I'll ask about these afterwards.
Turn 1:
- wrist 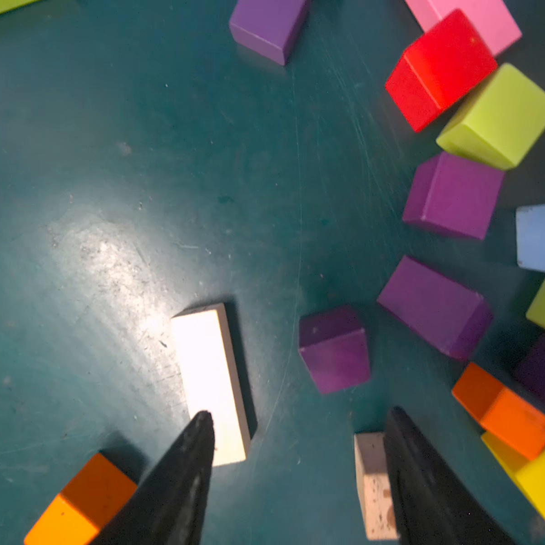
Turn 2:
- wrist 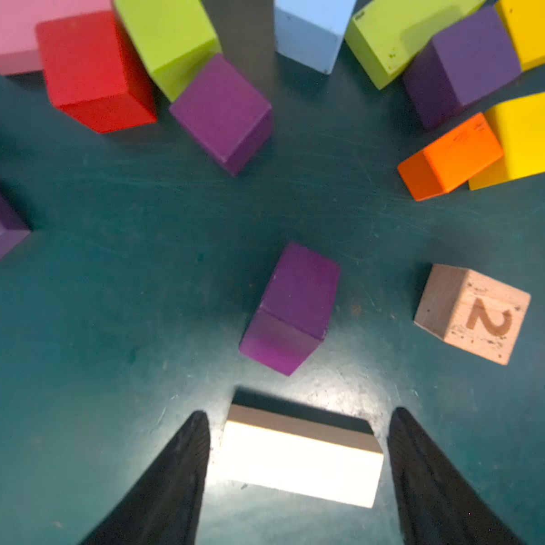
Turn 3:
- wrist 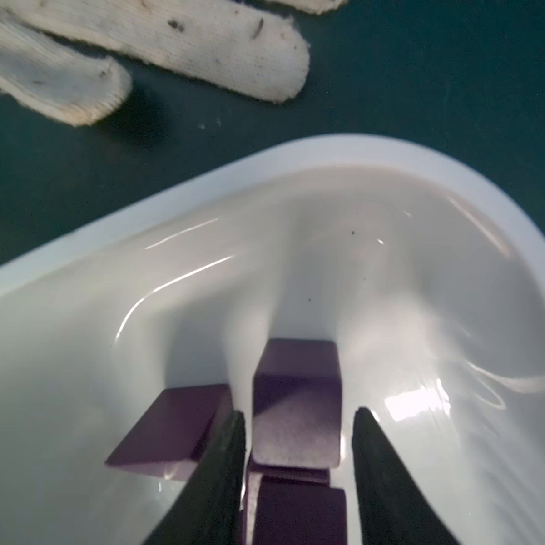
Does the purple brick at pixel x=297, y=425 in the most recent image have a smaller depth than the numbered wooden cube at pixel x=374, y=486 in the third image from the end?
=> yes
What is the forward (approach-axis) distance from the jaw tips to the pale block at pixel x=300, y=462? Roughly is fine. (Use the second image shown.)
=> 1 inch
